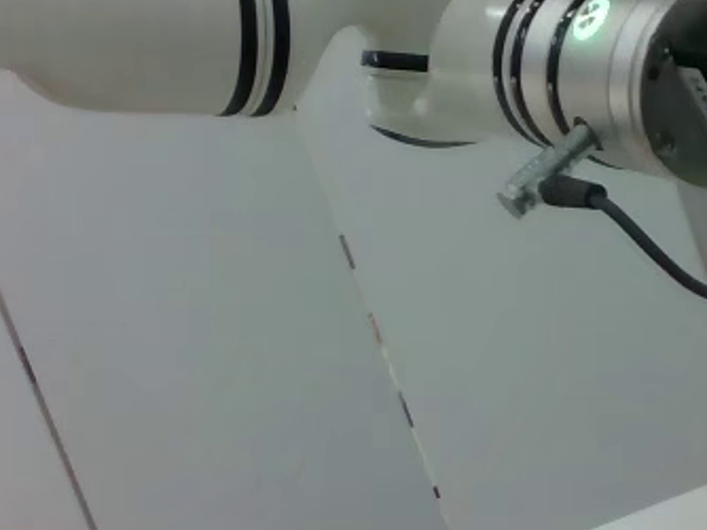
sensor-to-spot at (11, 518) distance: 1.37 m.
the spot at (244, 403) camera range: 1.35 m.
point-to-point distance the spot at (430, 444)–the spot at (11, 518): 0.44 m.
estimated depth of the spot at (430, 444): 1.33 m.
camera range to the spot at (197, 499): 1.36 m.
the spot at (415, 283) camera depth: 1.31 m.
